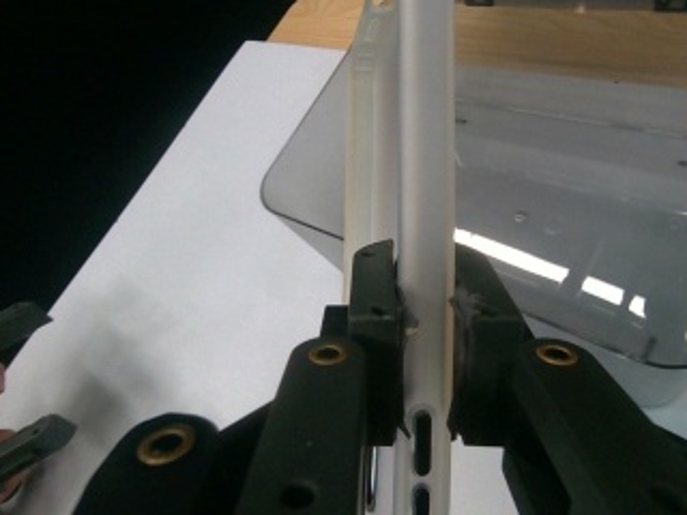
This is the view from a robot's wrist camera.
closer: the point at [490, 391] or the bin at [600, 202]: point at [490, 391]
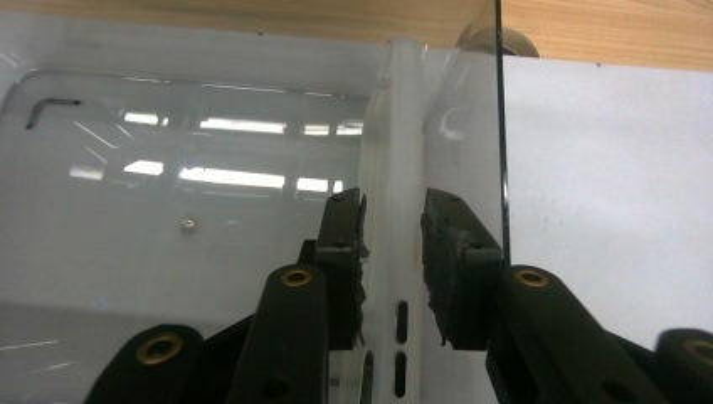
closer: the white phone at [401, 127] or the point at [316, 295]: point at [316, 295]
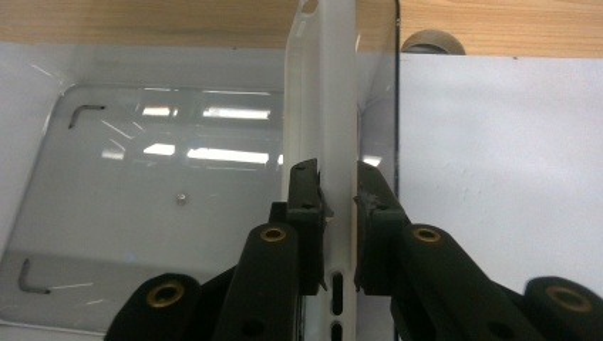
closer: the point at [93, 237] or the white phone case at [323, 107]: white phone case at [323, 107]
